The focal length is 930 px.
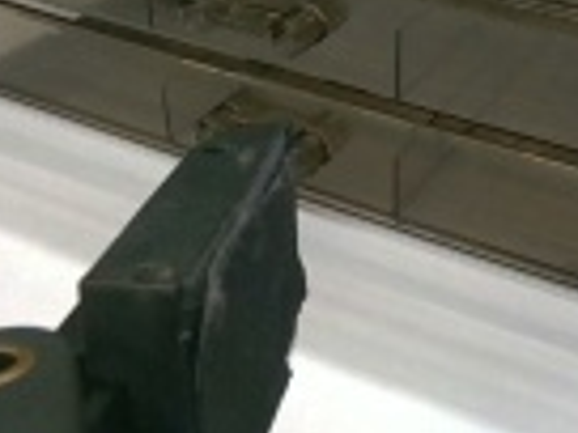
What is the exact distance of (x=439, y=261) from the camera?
0.23m

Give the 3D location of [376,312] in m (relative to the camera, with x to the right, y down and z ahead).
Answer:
(0.020, 0.022, 0.213)

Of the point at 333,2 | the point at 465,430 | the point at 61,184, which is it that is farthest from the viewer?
the point at 61,184

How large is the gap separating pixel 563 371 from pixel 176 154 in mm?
124

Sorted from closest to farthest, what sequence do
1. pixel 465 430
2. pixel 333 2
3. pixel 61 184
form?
pixel 465 430, pixel 333 2, pixel 61 184

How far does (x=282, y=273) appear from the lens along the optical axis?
94mm

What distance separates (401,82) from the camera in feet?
0.69

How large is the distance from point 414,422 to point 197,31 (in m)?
0.11

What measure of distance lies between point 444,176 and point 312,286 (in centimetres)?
4.0

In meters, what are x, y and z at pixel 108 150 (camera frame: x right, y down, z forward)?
(-0.049, -0.019, 0.273)

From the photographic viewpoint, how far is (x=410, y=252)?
228 mm

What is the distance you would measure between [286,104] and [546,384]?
0.303 ft

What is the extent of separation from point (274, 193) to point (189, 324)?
0.073 ft

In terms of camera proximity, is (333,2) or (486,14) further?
(333,2)

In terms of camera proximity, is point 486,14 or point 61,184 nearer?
point 486,14

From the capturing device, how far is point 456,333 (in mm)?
206

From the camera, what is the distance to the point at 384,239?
233 mm

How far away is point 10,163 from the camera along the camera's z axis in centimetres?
27.1

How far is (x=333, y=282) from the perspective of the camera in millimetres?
223

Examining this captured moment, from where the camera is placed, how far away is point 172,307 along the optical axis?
0.07m

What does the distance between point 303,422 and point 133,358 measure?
12.1 cm

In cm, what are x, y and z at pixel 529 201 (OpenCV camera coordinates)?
(5.5, -0.3, 20.7)
